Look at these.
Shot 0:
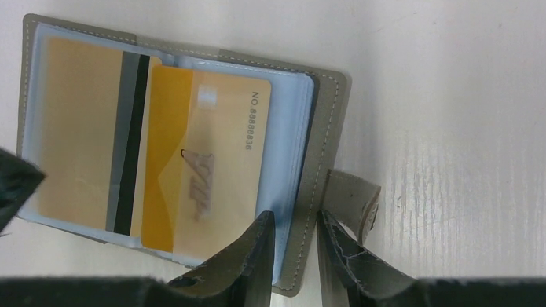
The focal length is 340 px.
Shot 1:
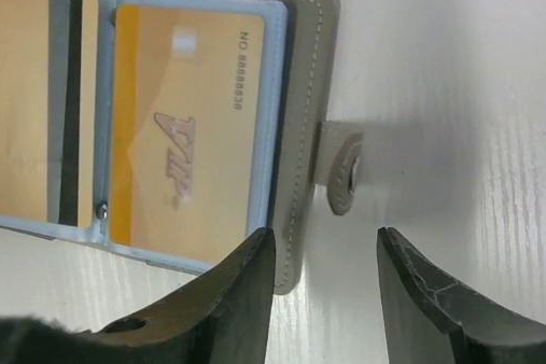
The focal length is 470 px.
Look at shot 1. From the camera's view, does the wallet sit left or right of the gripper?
left
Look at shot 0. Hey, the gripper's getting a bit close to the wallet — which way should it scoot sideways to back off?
right
